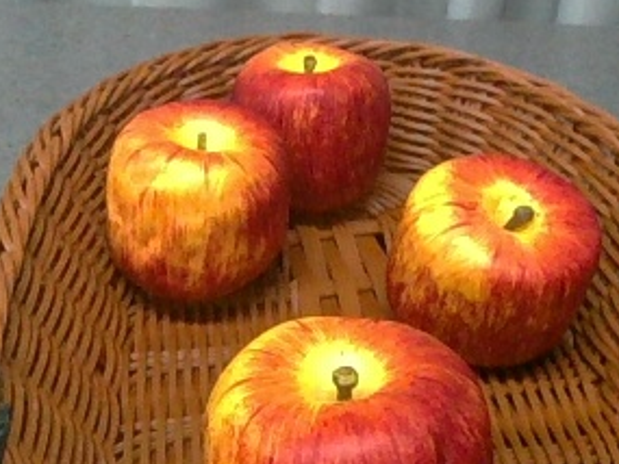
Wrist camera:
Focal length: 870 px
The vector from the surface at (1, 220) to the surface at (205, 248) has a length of 2.7 inches.
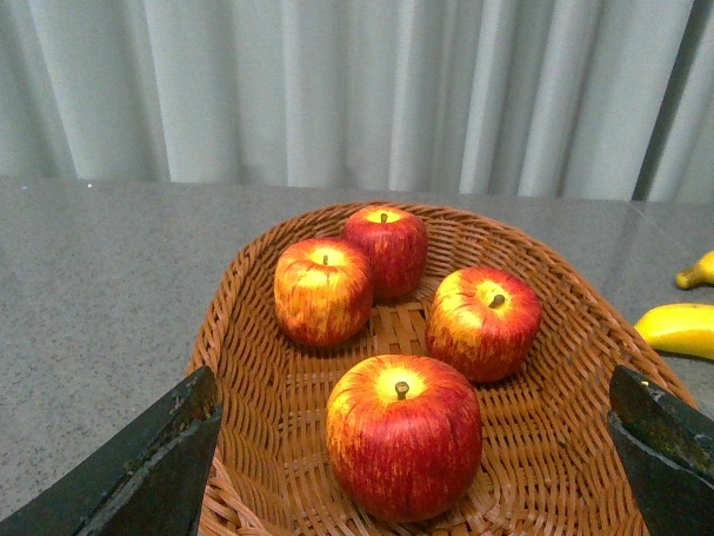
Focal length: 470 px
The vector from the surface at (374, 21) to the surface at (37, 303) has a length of 19.2 inches.
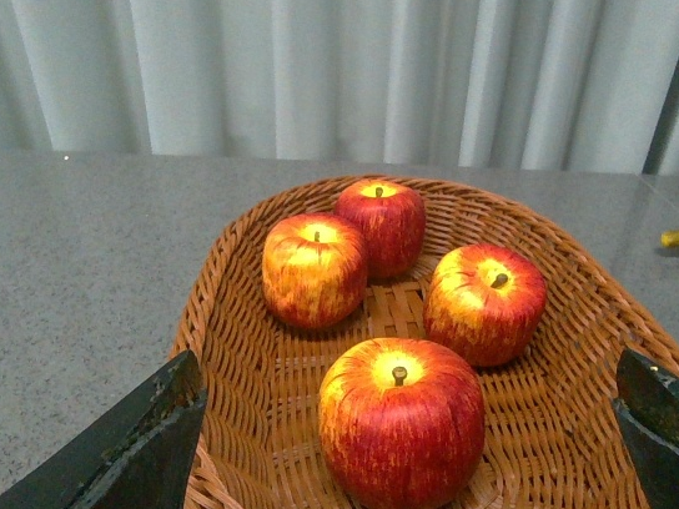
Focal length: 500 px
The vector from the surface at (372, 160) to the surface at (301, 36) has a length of 7.3 inches.
